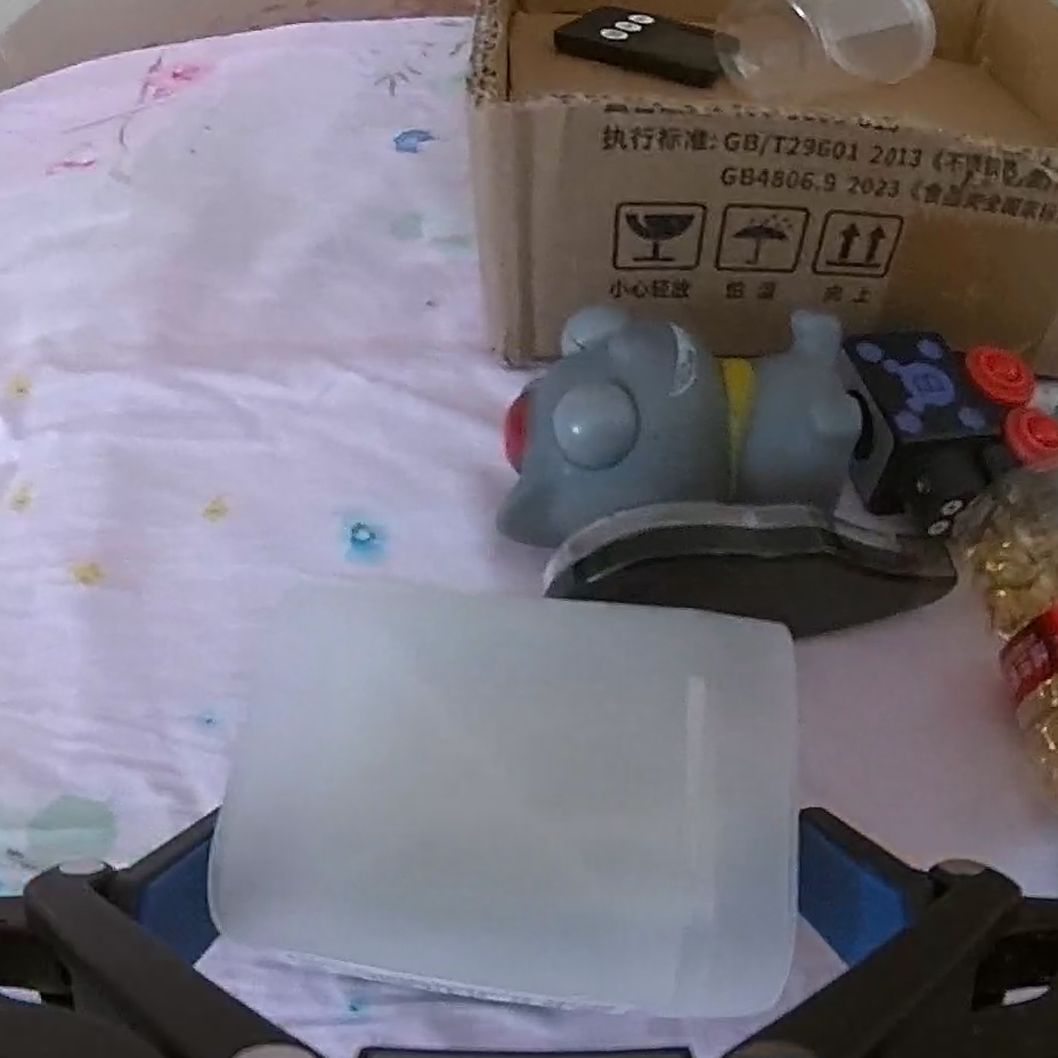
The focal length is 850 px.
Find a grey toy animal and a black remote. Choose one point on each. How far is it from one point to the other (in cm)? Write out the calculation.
Grey toy animal: pixel (637, 417), depth ≈ 15.5 cm
Black remote: pixel (644, 42), depth ≈ 27.6 cm
Gap in the image plane ≈ 19.0 cm
Depth gap = 27.6 - 15.5 = 12.1 cm
Distance = sqrt(gap in the image plane^2 + depth gap^2) = sqrt(19.0^2 + 12.1^2) = 22.5 cm
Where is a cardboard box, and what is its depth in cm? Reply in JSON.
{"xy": [1024, 196], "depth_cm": 15.6}
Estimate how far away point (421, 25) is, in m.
0.33
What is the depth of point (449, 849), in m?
0.12
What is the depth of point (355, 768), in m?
0.12
